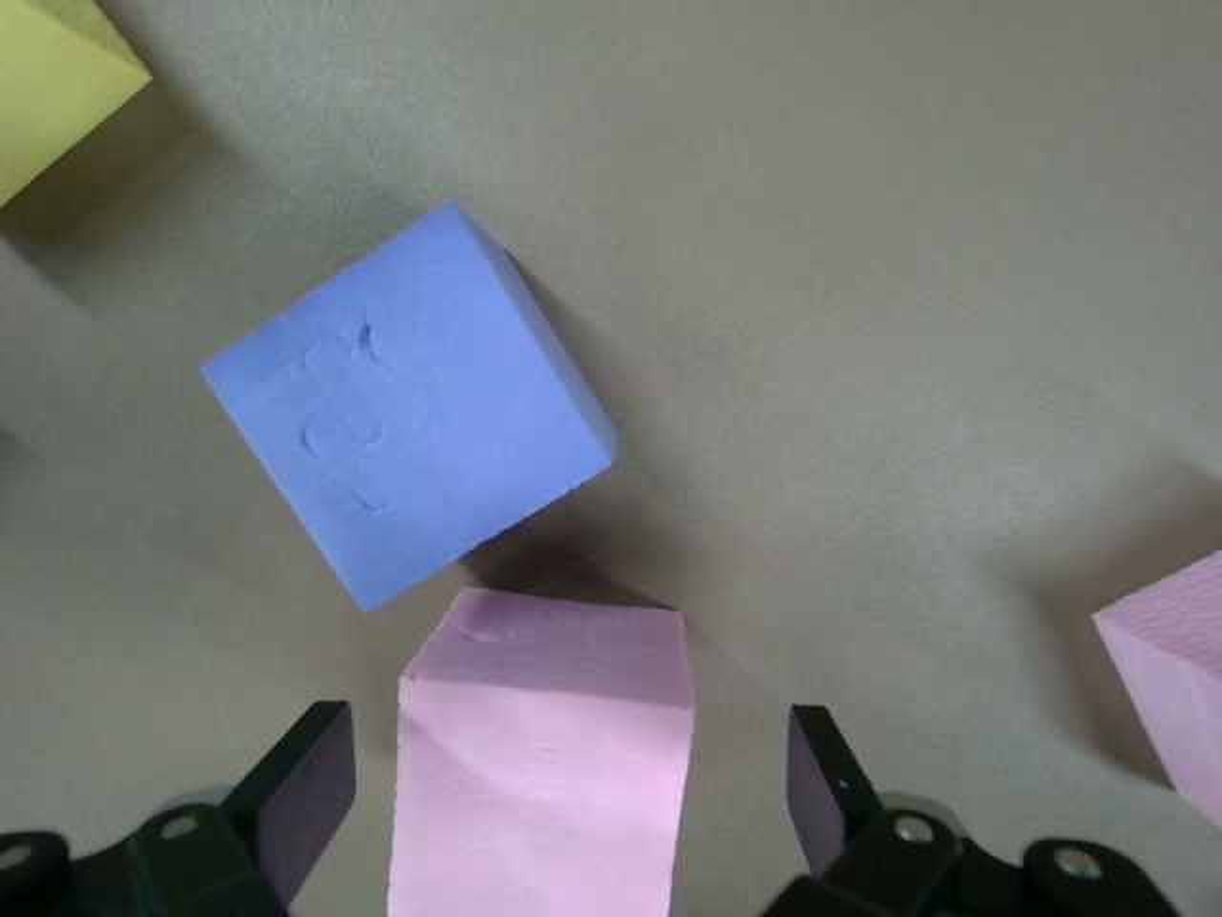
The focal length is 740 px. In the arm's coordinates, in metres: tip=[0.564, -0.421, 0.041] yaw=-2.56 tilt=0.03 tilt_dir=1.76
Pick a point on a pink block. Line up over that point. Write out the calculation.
Pink block: pixel (548, 711)
Where the gripper would land: (570, 746)
Offset right in the image ≈ -0.002 m
Offset up in the image ≈ 0.015 m
Image right, in the arm's axes = (cos(yaw), sin(yaw)) = (cos(-2.56), sin(-2.56)) = (-0.836, -0.549)
Image up, in the arm's axes = (-sin(yaw), cos(yaw)) = (0.549, -0.836)
Move = offset right × image right + offset up × image up = -0.002 × (-0.836, -0.549) + 0.015 × (0.549, -0.836) = (0.010, -0.011) m
New position = tip + move = (0.564, -0.421) + (0.010, -0.011) = (0.574, -0.432) m
Distance to move = √(0.010² + (-0.011)²) = 0.015 m
Lined up already (within 0.02 m)? 0.015 < 0.02, so yes
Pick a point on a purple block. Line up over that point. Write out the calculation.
Purple block: pixel (413, 405)
Where the gripper would land: (570, 746)
Offset right in the image ≈ -0.027 m
Offset up in the image ≈ 0.077 m
Image right, in the arm's axes = (cos(yaw), sin(yaw)) = (cos(-2.56), sin(-2.56)) = (-0.836, -0.549)
Image up, in the arm's axes = (-sin(yaw), cos(yaw)) = (0.549, -0.836)
Move = offset right × image right + offset up × image up = -0.027 × (-0.836, -0.549) + 0.077 × (0.549, -0.836) = (0.065, -0.050) m
New position = tip + move = (0.564, -0.421) + (0.065, -0.050) = (0.629, -0.471) m
Distance to move = √(0.065² + (-0.050)²) = 0.082 m
Lined up already (within 0.02 m)? 0.082 ≥ 0.02, so no
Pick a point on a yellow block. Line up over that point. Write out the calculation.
Yellow block: pixel (69, 67)
Where the gripper would land: (570, 746)
Offset right in the image ≈ -0.118 m
Offset up in the image ≈ 0.157 m
Image right, in the arm's axes = (cos(yaw), sin(yaw)) = (cos(-2.56), sin(-2.56)) = (-0.836, -0.549)
Image up, in the arm's axes = (-sin(yaw), cos(yaw)) = (0.549, -0.836)
Move = offset right × image right + offset up × image up = -0.118 × (-0.836, -0.549) + 0.157 × (0.549, -0.836) = (0.185, -0.066) m
New position = tip + move = (0.564, -0.421) + (0.185, -0.066) = (0.749, -0.487) m
Distance to move = √(0.185² + (-0.066)²) = 0.196 m
Lined up already (within 0.02 m)? 0.196 ≥ 0.02, so no
